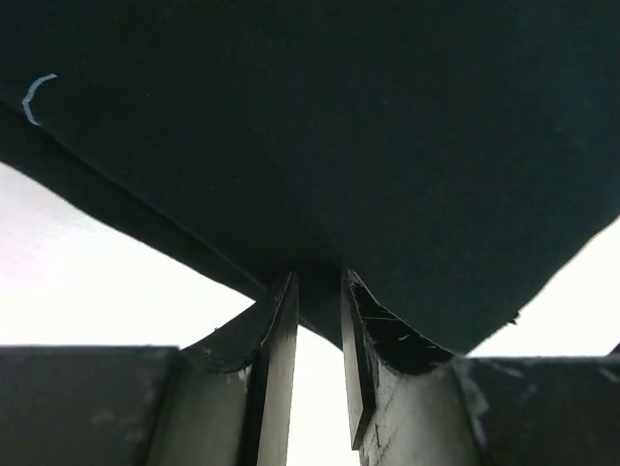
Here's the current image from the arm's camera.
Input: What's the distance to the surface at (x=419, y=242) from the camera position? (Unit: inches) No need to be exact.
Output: around 7 inches
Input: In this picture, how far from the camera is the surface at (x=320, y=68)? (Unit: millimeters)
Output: around 141 millimeters
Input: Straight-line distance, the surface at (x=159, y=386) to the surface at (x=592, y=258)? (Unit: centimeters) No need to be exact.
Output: around 28 centimeters
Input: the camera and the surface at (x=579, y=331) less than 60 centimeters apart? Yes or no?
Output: yes
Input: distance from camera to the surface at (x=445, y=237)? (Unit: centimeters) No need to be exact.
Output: around 18 centimeters
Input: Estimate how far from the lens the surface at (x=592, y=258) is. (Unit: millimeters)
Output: around 237 millimeters
